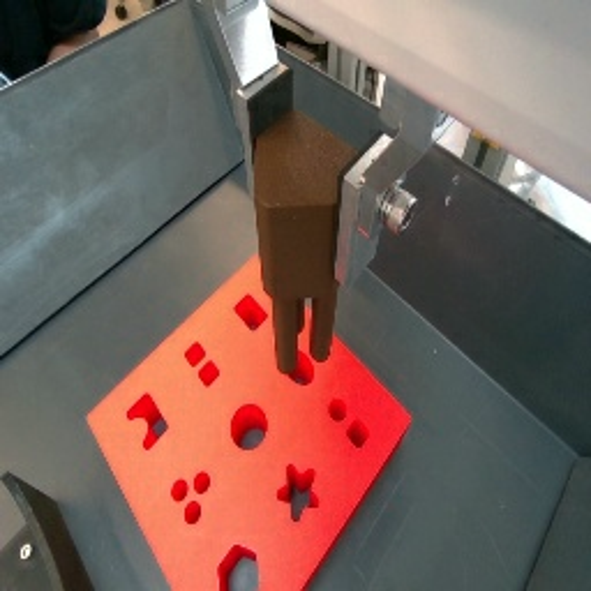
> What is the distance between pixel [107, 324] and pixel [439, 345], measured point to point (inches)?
roughly 16.6 inches
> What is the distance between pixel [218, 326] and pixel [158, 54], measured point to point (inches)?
roughly 13.6 inches
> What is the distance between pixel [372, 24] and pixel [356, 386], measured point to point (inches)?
roughly 12.3 inches
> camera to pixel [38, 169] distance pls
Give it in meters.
roughly 0.464 meters
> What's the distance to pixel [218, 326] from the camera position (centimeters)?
roughly 40.1 centimeters
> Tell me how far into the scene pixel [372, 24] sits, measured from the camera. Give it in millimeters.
roughly 77 millimeters
